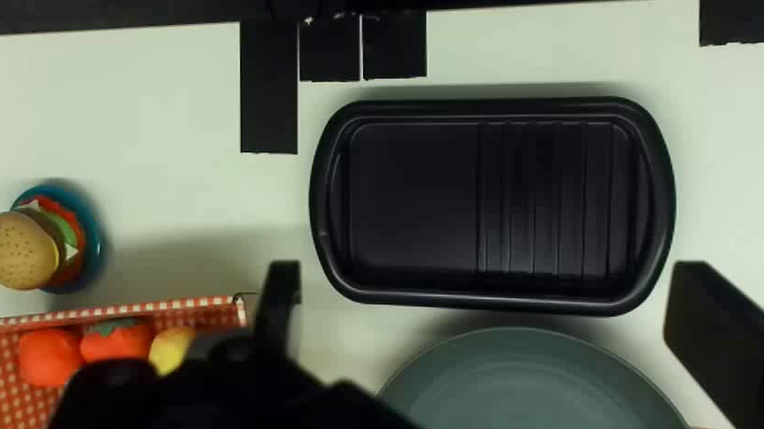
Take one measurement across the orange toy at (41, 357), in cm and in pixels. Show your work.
Physical size: about 5.4 cm
Endpoints: (18, 357), (81, 357)
Apparent size = 81 - 18 = 63 px
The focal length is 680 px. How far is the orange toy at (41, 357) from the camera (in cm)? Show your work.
Distance = focal length * physical size / apparent size = 680 * 5.4 / 63 = 58.3 cm
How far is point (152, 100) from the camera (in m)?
0.574
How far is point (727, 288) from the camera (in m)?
0.138
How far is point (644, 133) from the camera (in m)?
0.464
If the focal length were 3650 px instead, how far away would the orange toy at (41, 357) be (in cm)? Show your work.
Distance = focal length * physical size / apparent size = 3650 * 5.4 / 63 = 312.9 cm
